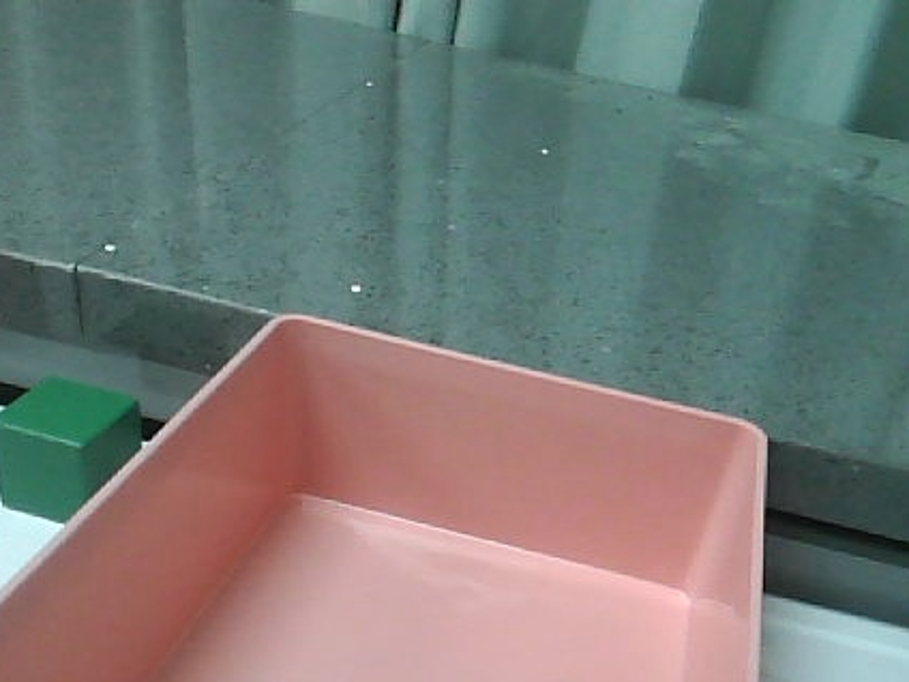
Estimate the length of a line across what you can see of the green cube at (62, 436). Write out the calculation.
Actual size ≈ 7.3 cm
Opposite edges: (0, 496), (110, 391)
Apparent size = √((110 - 0)² + (496 - 391)²) = 152 px
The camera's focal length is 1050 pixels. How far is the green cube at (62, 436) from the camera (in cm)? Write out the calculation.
Distance from the camera = focal length × actual size / apparent size = 1050 × 7.3 / 152 = 50.4 cm
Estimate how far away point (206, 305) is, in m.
0.526
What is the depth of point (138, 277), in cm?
53.1
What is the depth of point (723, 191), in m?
0.817
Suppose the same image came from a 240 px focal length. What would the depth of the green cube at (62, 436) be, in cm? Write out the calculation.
Distance from the camera = focal length × actual size / apparent size = 240 × 7.3 / 152 = 11.5 cm
